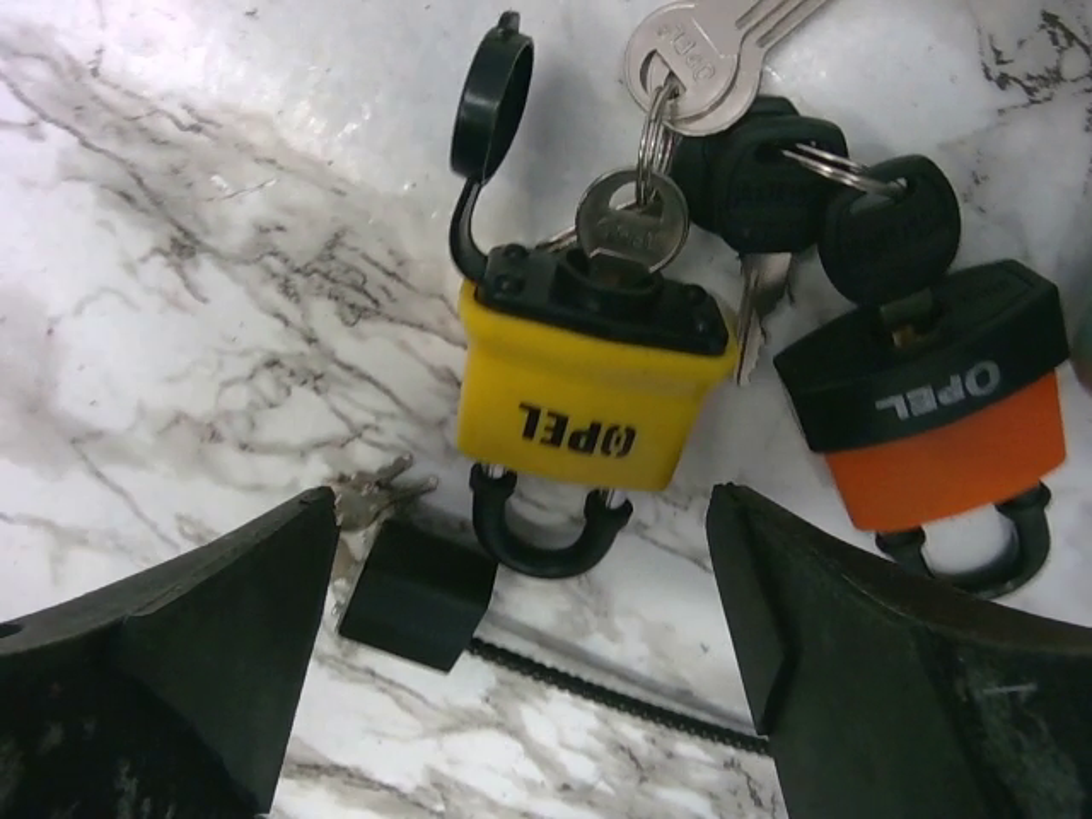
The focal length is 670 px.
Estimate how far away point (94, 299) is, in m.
0.148
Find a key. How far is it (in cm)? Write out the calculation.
Location: (645, 238)
Edge pixels: (579, 207), (688, 230)
Apparent size = √((688 - 579)² + (230 - 207)²) = 111 px
Real size ≈ 1.9 cm
Depth = focal length · real size / apparent size = 670 · 1.9 / 111 = 11.5 cm
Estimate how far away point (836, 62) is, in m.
0.113
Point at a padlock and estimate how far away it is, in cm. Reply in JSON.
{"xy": [930, 418], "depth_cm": 11.7}
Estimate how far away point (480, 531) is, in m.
0.158
